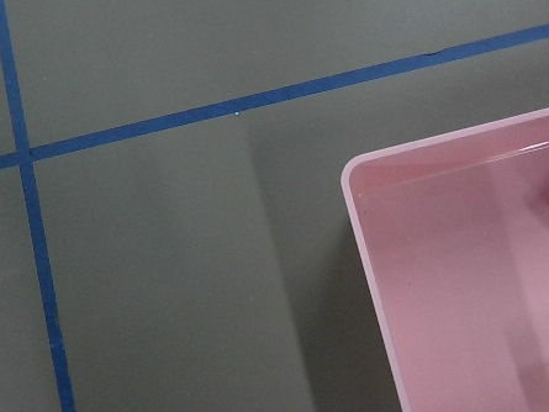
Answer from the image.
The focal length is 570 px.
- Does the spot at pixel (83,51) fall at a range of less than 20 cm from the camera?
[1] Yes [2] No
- 2
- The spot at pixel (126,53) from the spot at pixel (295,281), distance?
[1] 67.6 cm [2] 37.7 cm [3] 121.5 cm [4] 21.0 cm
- 4
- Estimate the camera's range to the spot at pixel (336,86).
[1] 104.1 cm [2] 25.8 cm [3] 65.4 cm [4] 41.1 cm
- 4
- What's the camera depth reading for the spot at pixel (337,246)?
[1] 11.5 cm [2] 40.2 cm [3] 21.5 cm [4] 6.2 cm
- 2
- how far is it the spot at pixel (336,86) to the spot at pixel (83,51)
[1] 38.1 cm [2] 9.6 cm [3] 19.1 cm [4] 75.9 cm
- 3
